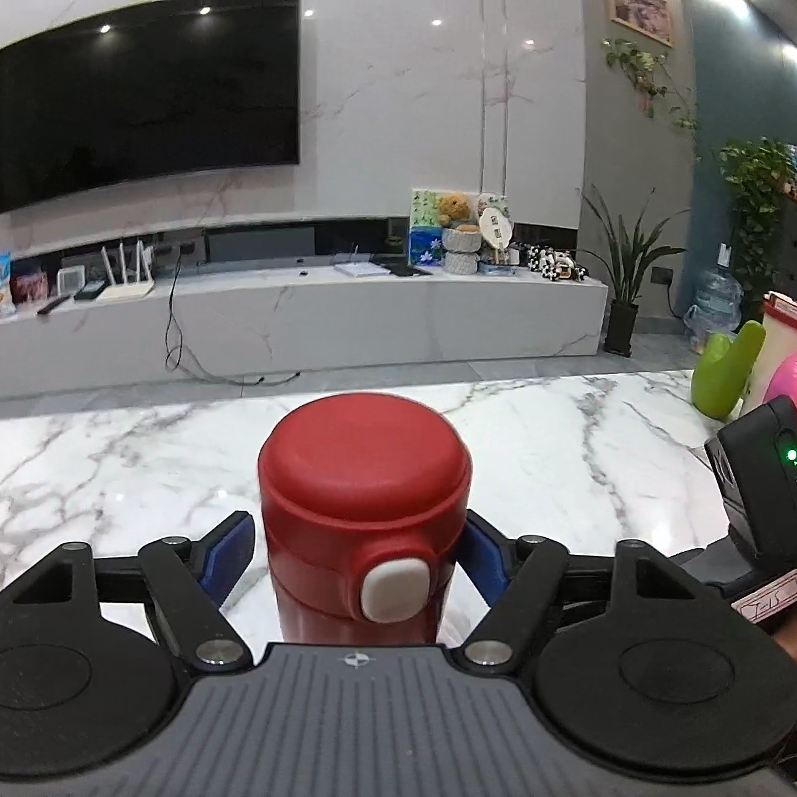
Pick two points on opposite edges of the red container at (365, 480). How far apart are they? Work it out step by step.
Actual size ~ 5.2 cm
Edges: (263, 519), (464, 519)
Size in the image = 464 - 263 = 201 px
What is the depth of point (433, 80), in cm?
138.2
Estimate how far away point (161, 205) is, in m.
1.454
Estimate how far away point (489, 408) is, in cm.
51.9
